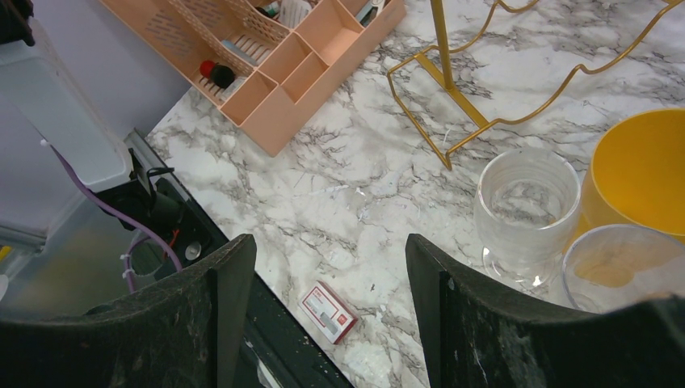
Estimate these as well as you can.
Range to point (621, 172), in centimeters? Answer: 25.0 cm.
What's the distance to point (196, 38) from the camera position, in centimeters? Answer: 66.8 cm.
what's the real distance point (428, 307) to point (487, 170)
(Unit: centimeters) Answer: 14.5 cm.
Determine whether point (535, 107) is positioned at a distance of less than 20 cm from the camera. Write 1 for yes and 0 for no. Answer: 0
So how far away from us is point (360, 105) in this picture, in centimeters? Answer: 53.2 cm.
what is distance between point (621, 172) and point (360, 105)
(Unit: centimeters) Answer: 35.3 cm.
